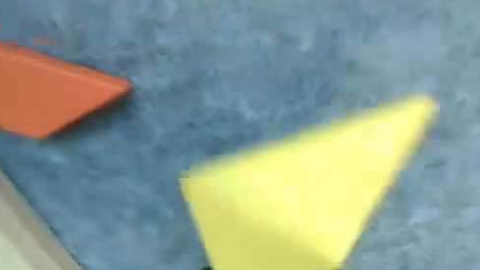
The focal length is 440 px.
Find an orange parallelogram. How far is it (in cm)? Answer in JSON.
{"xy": [17, 89], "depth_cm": 13.2}
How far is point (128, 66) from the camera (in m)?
0.136
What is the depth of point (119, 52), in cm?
13.4
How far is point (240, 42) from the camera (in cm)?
13.2
